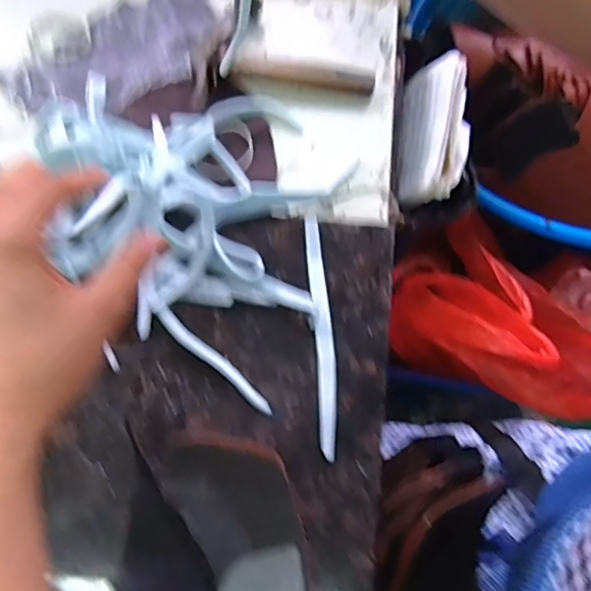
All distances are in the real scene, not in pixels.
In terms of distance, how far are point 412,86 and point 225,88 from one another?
18.6 cm

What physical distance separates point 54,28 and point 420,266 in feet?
1.617

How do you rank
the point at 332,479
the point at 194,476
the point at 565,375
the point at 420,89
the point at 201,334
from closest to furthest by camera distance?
the point at 194,476, the point at 332,479, the point at 201,334, the point at 420,89, the point at 565,375

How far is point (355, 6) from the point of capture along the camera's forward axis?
1.688 ft

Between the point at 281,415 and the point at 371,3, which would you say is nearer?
the point at 281,415

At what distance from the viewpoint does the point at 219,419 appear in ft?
1.189

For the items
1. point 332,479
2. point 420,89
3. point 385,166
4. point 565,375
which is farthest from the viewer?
point 565,375

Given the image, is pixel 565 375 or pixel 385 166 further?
pixel 565 375

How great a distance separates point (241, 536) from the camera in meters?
0.306

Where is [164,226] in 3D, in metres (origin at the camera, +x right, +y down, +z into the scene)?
(-0.096, -0.051, 0.395)

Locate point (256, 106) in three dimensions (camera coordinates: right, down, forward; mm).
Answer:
(-35, -166, 469)

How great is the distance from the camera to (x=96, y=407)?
0.367 meters

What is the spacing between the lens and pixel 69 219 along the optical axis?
38.0cm

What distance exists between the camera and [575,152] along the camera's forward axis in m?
0.644

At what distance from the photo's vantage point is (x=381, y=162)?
45.7 centimetres

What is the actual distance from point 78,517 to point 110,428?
0.057 meters

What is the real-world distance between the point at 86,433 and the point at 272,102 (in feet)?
1.018

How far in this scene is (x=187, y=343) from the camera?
0.373 m

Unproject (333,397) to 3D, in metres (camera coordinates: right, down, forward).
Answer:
(0.026, 0.069, 0.362)

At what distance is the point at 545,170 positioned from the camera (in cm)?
67.4

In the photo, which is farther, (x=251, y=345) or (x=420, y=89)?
(x=420, y=89)

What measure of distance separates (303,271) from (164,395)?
0.134 m

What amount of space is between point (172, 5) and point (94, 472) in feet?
1.391
